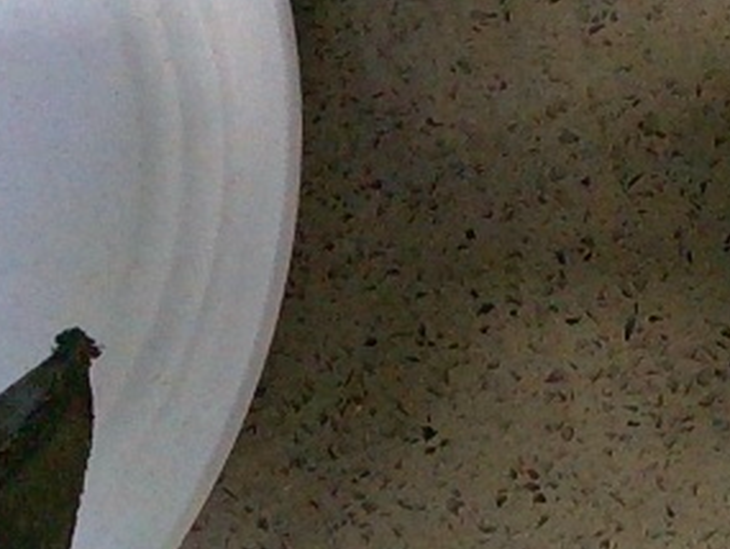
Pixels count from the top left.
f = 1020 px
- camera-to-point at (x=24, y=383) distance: 9.4cm
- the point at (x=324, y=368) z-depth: 18.1cm
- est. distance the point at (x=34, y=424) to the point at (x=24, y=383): 0.6cm
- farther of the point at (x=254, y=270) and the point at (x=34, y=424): The point at (x=254, y=270)
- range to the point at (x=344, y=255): 18.2cm
